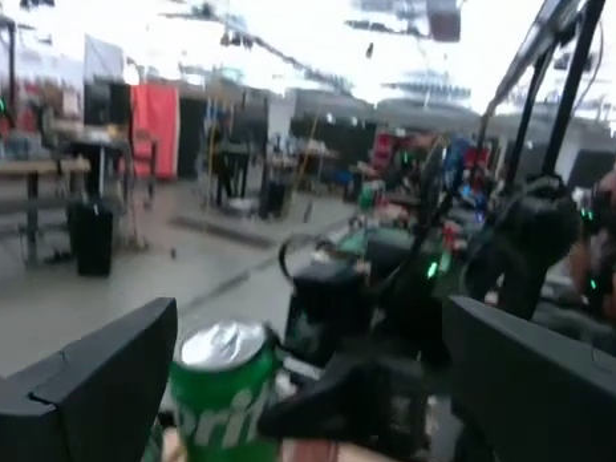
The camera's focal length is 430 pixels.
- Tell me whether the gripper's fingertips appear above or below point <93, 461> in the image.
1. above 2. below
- 1. above
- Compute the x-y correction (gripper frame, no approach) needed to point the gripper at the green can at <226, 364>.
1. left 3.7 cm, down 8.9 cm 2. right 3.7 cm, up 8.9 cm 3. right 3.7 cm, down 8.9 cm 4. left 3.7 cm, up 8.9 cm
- 1. left 3.7 cm, down 8.9 cm
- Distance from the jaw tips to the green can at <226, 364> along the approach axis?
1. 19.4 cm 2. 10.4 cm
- 2. 10.4 cm
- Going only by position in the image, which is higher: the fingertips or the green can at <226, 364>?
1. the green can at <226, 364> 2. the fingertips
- 2. the fingertips
